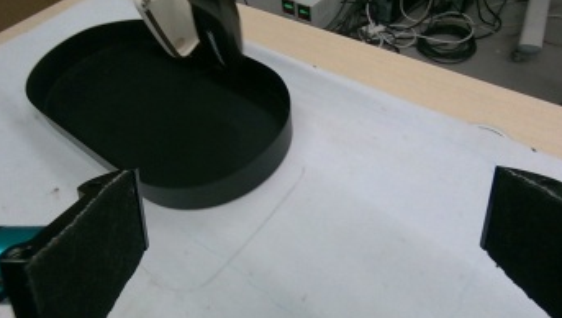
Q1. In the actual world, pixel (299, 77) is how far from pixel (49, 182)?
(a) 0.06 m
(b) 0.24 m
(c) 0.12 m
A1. (b)

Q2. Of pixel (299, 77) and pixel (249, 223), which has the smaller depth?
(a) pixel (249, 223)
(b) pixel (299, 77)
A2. (a)

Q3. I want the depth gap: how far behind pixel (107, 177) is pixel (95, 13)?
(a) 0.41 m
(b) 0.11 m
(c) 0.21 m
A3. (a)

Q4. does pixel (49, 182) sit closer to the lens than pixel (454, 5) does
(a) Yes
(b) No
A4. (a)

